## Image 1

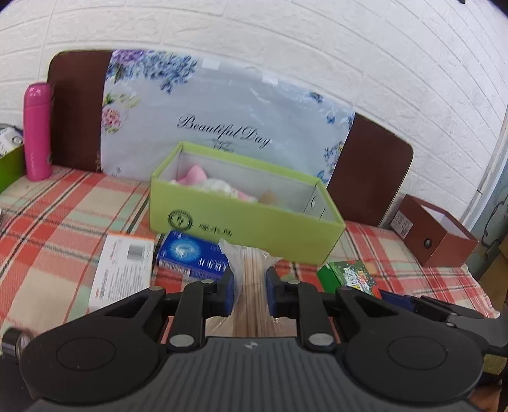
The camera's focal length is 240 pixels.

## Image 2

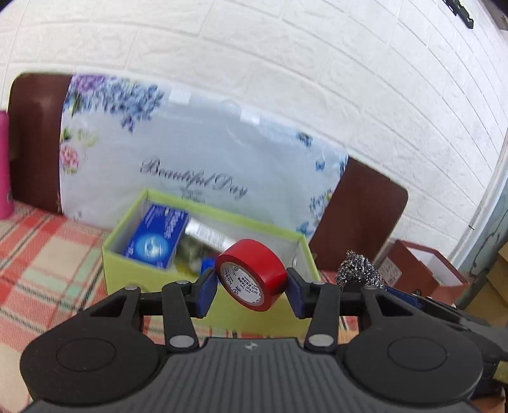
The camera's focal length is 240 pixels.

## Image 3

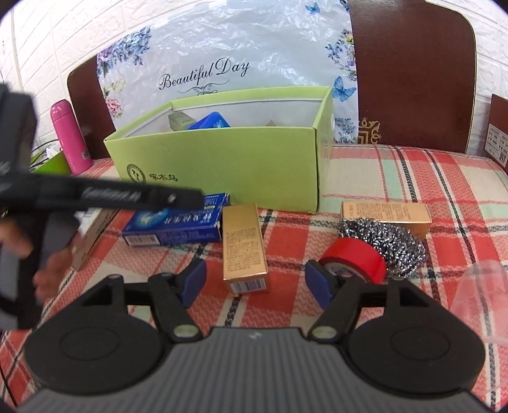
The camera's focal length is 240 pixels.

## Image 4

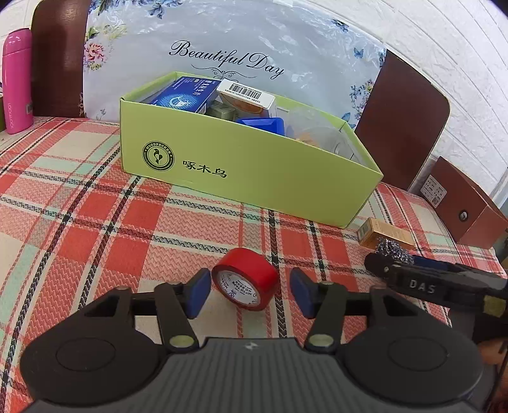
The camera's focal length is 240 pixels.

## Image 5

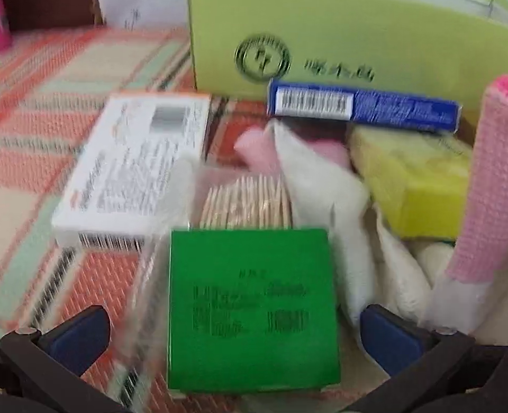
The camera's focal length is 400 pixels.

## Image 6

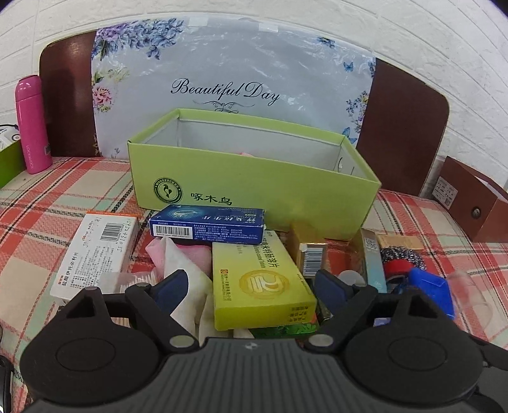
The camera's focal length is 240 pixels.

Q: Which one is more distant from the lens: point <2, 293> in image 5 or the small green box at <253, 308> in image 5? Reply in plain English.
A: Checking point <2, 293> in image 5 against the small green box at <253, 308> in image 5, the farther from the camera turns out to be point <2, 293> in image 5.
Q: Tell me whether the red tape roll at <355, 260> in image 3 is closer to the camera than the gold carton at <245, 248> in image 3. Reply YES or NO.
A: YES
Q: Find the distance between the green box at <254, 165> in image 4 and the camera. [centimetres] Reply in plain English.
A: The estimated depth of the green box at <254, 165> in image 4 from the camera is 22.5 cm.
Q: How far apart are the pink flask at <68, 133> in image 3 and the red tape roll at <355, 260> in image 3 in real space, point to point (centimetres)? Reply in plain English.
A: A string stretched from the pink flask at <68, 133> in image 3 to the red tape roll at <355, 260> in image 3 would measure 62.2 cm.
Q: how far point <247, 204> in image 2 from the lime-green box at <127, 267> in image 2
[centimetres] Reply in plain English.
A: The direct distance between point <247, 204> in image 2 and the lime-green box at <127, 267> in image 2 works out to 22.3 cm.
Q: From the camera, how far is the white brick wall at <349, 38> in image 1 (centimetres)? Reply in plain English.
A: The camera sees the white brick wall at <349, 38> in image 1 at a depth of 34.0 cm.
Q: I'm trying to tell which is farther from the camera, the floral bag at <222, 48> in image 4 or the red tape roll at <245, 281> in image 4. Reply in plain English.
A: When the floral bag at <222, 48> in image 4 and the red tape roll at <245, 281> in image 4 are compared by camera distance, the farther is the floral bag.
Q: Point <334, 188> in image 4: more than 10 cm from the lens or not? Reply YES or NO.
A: YES
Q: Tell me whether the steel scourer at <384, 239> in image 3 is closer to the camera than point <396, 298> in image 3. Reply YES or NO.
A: NO
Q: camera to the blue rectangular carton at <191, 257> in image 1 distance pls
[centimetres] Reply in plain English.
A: From where the picture was taken, the blue rectangular carton at <191, 257> in image 1 is about 28.9 cm away.
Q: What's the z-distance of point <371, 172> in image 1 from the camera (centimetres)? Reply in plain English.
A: From where the picture was taken, point <371, 172> in image 1 is about 48.9 cm away.
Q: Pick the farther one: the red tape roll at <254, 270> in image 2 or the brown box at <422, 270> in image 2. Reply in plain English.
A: Of the two, the red tape roll at <254, 270> in image 2 and the brown box at <422, 270> in image 2, the farther is the brown box.
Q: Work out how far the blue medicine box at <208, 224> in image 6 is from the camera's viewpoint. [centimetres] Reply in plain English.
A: The blue medicine box at <208, 224> in image 6 lies at roughly 20.9 cm from the camera.
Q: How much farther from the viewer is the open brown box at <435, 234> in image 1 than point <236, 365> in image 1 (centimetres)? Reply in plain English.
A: The distance from the camera to the open brown box at <435, 234> in image 1 minus the distance to point <236, 365> in image 1 comes out to 38.4 cm.
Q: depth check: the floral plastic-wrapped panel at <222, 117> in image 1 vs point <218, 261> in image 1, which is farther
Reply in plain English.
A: Between point <218, 261> in image 1 and the floral plastic-wrapped panel at <222, 117> in image 1, the one that lies farther from the camera is the floral plastic-wrapped panel at <222, 117> in image 1.
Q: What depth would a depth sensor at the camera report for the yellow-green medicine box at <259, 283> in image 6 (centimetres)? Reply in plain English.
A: The distance between the lens and the yellow-green medicine box at <259, 283> in image 6 is 15.6 cm.
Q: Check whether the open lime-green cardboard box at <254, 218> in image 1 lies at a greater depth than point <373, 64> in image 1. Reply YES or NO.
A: NO
